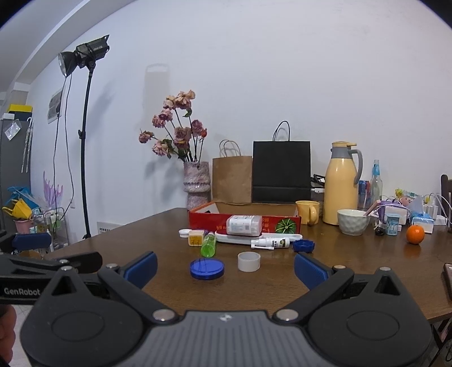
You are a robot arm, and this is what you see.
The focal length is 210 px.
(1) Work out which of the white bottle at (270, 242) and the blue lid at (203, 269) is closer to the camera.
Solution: Going with the blue lid.
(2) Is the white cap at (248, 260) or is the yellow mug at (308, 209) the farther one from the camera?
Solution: The yellow mug, I'd say.
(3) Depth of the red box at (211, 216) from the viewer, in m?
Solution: 0.600 m from the camera.
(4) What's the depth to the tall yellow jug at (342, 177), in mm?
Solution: Close to 664 mm.
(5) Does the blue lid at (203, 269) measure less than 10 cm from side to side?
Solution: yes
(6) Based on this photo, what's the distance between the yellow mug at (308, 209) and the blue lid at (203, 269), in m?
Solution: About 0.488 m apart.
